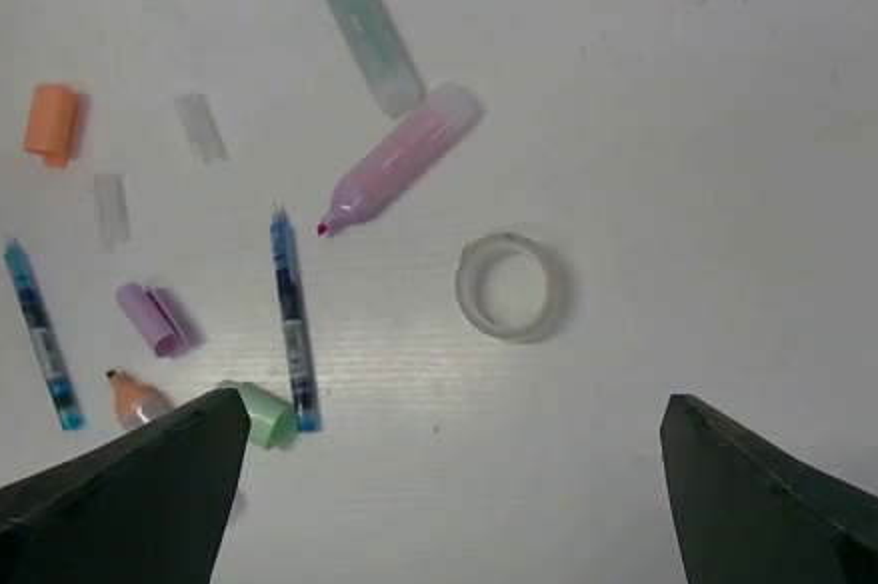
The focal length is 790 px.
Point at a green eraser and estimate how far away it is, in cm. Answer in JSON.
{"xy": [267, 415], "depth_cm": 39.3}
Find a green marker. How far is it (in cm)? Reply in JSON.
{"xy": [365, 31], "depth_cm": 41.3}
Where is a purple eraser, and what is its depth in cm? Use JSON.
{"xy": [157, 319], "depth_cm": 40.9}
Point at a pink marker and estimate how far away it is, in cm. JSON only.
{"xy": [403, 159], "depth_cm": 39.9}
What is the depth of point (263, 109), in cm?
43.1
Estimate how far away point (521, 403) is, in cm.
38.4
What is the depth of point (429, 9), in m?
0.420
